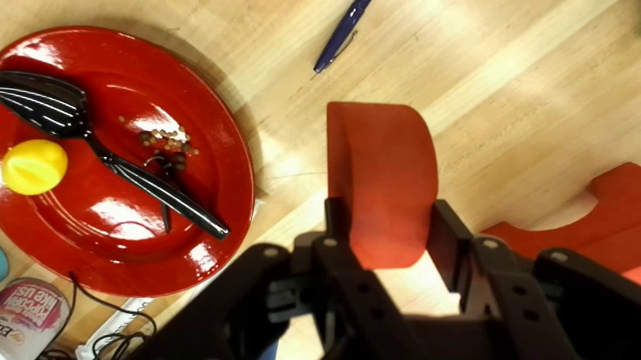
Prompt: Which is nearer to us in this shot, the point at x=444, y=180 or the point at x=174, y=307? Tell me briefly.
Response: The point at x=444, y=180 is closest.

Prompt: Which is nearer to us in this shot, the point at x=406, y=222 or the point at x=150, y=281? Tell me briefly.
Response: The point at x=406, y=222 is closest.

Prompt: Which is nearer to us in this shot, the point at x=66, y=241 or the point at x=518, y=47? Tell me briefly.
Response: The point at x=518, y=47 is closest.

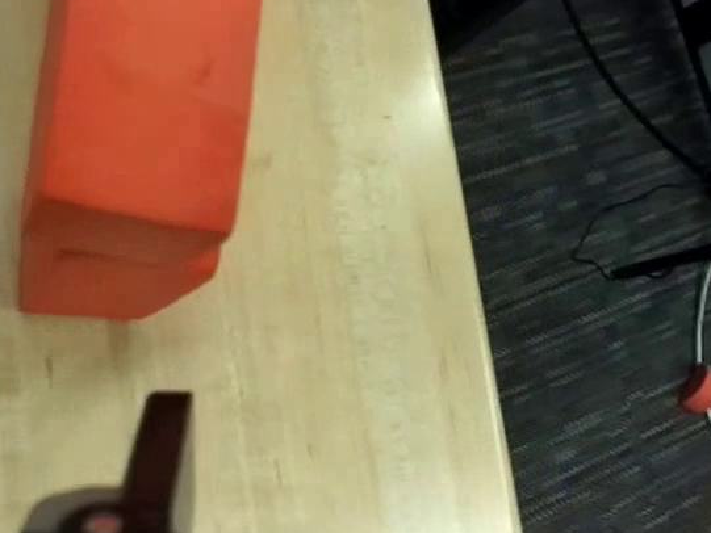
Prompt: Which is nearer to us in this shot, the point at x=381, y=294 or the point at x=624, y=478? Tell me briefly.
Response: The point at x=381, y=294 is closest.

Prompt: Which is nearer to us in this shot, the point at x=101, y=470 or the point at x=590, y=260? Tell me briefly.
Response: The point at x=101, y=470 is closest.

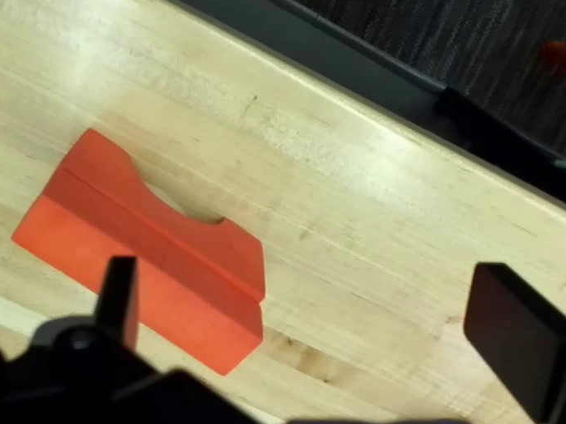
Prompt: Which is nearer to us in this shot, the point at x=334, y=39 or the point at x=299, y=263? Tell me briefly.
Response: The point at x=299, y=263 is closest.

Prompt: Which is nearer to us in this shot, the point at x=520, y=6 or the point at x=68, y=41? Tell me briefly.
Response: The point at x=68, y=41 is closest.

